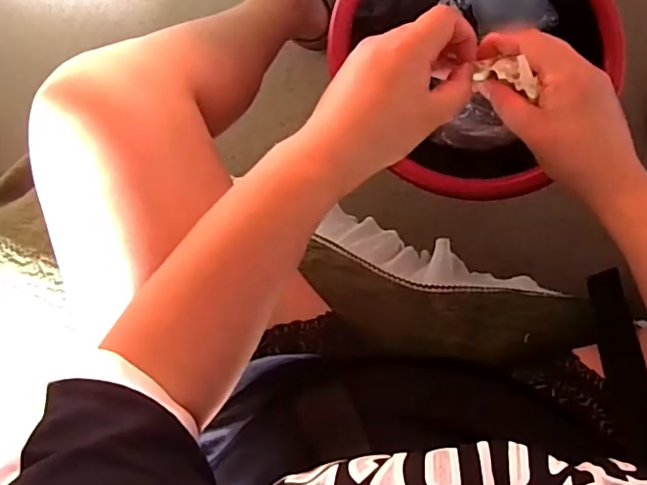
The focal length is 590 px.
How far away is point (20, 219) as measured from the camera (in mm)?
552

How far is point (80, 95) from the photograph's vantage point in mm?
359

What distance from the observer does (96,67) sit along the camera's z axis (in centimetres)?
37.1

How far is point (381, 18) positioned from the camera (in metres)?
0.47

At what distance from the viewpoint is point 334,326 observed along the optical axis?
0.48m

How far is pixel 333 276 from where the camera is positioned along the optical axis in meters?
0.54

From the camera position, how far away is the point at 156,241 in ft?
1.22

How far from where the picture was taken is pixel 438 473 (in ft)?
0.79

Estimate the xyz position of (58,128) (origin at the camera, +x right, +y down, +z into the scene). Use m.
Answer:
(-0.176, -0.075, 0.358)

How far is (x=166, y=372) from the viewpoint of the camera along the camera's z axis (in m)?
0.32
